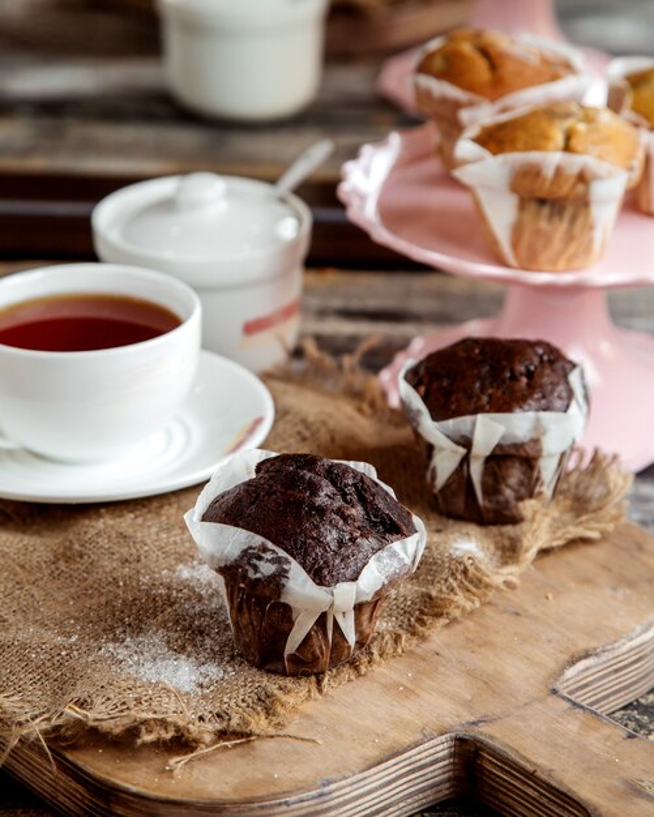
need width of the chocolate muffin at <304, 556>
=> 7.2 centimetres.
I'd like the real length of the sugar bowl lid at <201, 217>, please.
=> 8.8 centimetres.
Looking at this photo, what's the depth of the metal spoon handle?
=> 94.5 centimetres.
Before the grasp: does the white paper muffin wrapper at <299, 580> fit within a 3 centimetres grip aperture?
=> No.
Determine the distance from the sugar bowl lid at <201, 217> to the golden vanilla muffin at <550, 182>.
=> 15.4 centimetres.
